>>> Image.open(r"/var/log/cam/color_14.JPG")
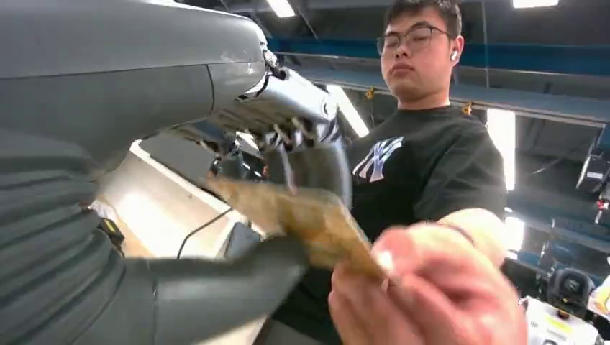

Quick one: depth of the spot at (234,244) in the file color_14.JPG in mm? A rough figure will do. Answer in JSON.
{"value_mm": 502}
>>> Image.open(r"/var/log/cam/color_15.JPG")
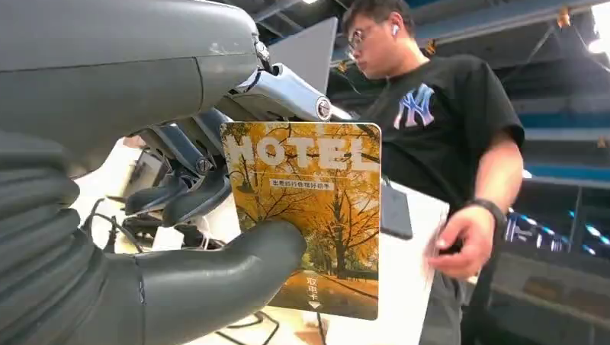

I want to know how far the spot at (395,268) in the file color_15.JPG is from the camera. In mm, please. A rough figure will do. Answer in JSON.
{"value_mm": 498}
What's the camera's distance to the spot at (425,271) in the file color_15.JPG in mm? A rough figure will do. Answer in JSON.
{"value_mm": 529}
